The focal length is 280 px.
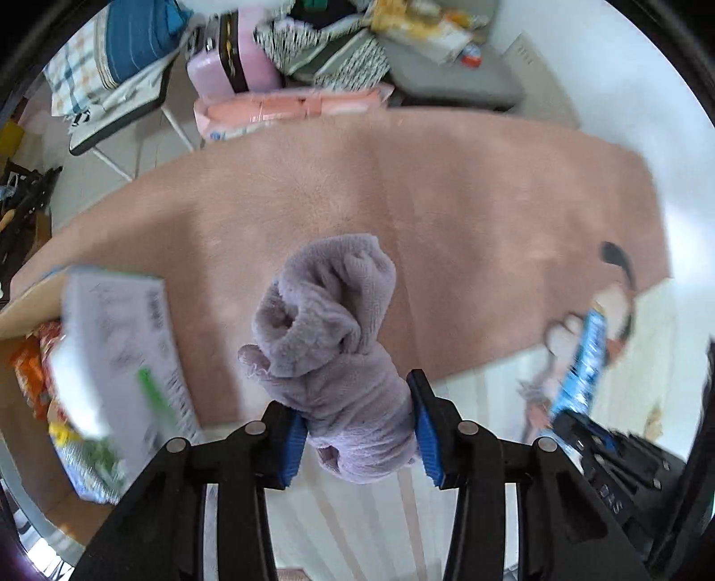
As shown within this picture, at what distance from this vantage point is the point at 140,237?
183 millimetres

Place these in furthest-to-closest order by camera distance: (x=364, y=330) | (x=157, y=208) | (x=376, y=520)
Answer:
(x=376, y=520) > (x=157, y=208) > (x=364, y=330)

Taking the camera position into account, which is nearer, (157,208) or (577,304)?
(157,208)

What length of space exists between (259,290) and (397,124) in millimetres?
187

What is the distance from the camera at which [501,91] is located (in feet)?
1.750

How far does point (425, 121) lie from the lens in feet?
0.689

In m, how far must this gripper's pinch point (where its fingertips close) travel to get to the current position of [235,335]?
0.119

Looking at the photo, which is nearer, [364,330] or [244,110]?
[364,330]

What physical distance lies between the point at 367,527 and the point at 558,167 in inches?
17.94

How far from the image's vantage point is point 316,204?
0.664ft

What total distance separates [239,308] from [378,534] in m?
0.273

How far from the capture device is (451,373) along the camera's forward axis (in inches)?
8.68

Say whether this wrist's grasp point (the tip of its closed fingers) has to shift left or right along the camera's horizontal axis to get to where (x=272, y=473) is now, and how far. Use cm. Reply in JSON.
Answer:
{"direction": "left", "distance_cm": 2.3}

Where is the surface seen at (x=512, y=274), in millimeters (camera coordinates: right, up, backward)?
(141, 26, -225)

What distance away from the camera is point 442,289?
0.217 meters

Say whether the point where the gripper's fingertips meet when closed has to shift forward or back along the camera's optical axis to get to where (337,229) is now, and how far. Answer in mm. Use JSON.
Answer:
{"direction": "forward", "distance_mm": 75}

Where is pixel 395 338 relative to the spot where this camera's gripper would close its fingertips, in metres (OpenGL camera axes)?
(0.028, 0.007, -0.083)

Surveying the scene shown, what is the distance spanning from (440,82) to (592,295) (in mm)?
622

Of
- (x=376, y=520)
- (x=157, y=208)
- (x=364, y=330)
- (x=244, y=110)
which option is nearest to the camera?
(x=364, y=330)

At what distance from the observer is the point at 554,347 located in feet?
0.764

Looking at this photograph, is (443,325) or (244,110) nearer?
(443,325)

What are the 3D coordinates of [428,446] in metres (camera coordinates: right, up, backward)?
(0.022, -0.046, -0.078)

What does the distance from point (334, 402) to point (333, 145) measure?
202mm

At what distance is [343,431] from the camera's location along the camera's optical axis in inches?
3.51

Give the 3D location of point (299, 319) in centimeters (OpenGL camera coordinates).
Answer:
(-1.8, -0.5, -8.2)

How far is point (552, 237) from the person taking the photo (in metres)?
0.230

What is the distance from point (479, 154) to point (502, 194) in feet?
0.148
